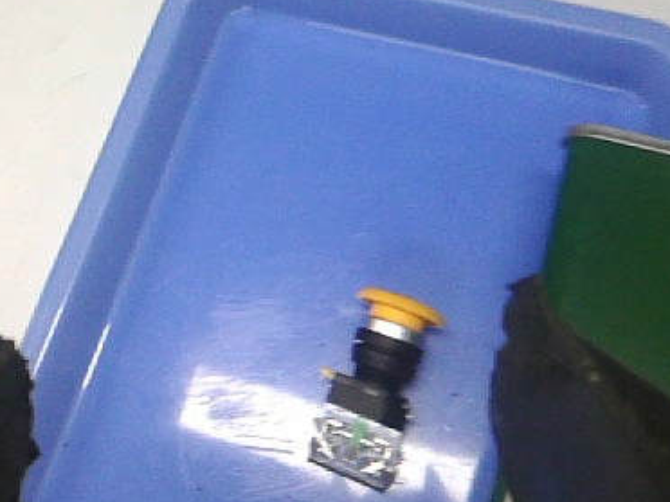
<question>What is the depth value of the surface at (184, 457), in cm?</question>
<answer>39.5 cm</answer>
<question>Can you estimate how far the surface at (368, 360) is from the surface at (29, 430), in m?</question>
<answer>0.262 m</answer>
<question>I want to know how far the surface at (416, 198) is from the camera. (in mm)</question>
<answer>420 mm</answer>
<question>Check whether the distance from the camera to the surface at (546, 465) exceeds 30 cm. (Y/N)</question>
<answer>N</answer>
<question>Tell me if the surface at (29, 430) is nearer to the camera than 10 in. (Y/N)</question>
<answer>Y</answer>
